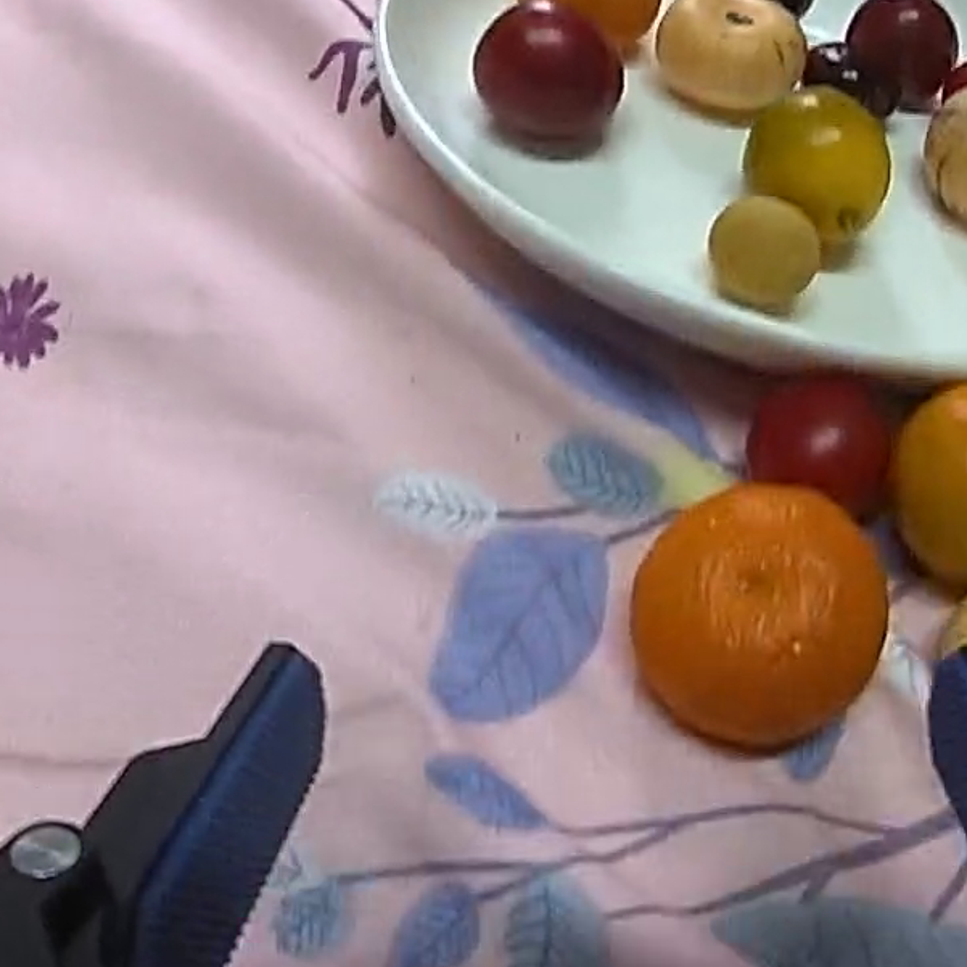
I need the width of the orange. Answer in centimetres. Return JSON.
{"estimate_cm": 4.6}
